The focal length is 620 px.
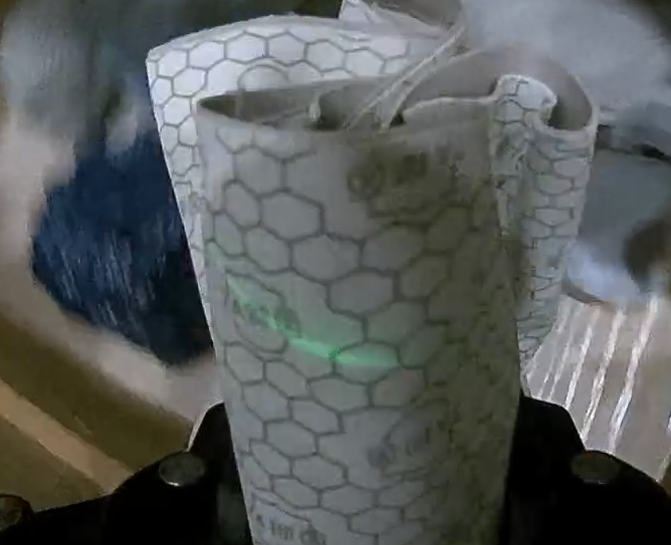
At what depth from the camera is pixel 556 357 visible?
220 millimetres

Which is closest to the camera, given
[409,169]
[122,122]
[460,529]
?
[409,169]

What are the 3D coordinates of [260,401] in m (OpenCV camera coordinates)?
(-0.009, 0.016, 0.073)

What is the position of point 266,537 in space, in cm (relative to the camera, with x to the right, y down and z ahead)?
(-1.0, 3.6, 7.8)

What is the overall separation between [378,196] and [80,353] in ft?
0.841

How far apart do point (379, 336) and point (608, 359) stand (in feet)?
0.589

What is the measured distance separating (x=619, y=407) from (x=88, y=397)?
0.743 ft

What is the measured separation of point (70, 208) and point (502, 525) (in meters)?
0.208

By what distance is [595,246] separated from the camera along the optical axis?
207 millimetres

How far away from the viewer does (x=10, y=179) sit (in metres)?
0.287

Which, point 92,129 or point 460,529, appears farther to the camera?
point 92,129

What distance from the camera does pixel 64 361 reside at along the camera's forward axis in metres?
0.280

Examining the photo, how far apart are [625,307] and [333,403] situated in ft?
0.583

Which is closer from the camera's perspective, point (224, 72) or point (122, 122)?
point (224, 72)

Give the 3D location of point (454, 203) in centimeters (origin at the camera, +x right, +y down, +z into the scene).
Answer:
(1.2, -0.7, 6.3)

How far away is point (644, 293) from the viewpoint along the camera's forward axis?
0.690 feet

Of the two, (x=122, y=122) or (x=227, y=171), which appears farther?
(x=122, y=122)

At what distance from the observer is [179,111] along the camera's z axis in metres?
0.103

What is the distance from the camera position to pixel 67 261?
23.8 cm

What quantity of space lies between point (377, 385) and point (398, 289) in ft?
0.038

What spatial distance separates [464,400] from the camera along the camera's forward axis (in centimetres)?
7.5

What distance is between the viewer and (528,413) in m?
0.099

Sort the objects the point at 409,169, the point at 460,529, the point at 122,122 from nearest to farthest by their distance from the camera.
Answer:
the point at 409,169 < the point at 460,529 < the point at 122,122
